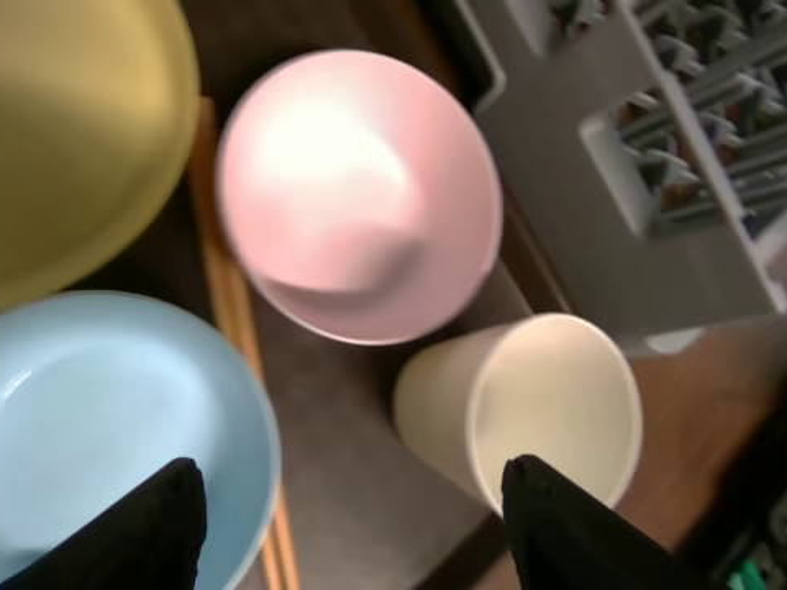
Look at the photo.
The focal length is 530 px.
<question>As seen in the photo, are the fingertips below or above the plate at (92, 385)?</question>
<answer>below</answer>
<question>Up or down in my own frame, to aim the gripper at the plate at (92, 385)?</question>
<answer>down</answer>
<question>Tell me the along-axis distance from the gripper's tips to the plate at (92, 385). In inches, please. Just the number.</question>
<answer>4.1</answer>
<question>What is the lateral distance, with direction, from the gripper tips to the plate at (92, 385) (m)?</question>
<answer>left 0.103</answer>
